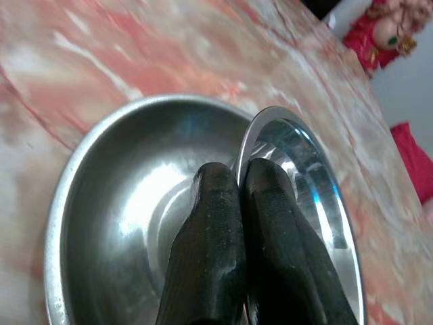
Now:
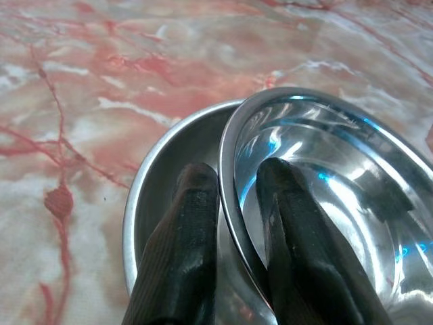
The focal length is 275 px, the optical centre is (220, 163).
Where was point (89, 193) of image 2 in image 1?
[12, 134]
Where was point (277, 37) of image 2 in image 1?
[251, 53]
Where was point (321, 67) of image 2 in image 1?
[278, 95]
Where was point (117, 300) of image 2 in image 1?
[12, 264]
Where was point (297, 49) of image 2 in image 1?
[264, 71]
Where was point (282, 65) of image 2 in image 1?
[248, 80]
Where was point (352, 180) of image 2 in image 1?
hidden
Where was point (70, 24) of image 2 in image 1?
out of view
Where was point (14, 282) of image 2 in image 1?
out of view
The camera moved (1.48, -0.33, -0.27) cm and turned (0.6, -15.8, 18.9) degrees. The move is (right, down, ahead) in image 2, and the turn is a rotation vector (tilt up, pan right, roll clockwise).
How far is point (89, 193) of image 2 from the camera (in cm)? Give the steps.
Match in image 1: (12, 134)
Lens distortion: small
With the camera's turn undone = (12, 134) rotated by (-0.6, 15.8, -18.9) degrees = (114, 189)
Parallax in x = 114 - 89 = 25 px
Pixels from centre = 114 - 220 = -106 px
Depth = (focal length · move right - pixels from centre · move ahead) / parallax = (275 · 1.48 - (-106) · (-0.27)) / 25 = (407 - 28.62) / 25 = 378.38 / 25 = 15.1 cm
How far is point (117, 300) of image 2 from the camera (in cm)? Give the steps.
Match in image 1: (12, 264)
Lens distortion: small
With the camera's turn undone = (12, 264) rotated by (-0.6, 15.8, -18.9) degrees = (147, 297)
Parallax in x = 147 - 117 = 30 px
Pixels from centre = 147 - 220 = -73 px
Depth = (focal length · move right - pixels from centre · move ahead) / parallax = (275 · 1.48 - (-73) · (-0.27)) / 30 = (407 - 19.71) / 30 = 387.29 / 30 = 12.9 cm
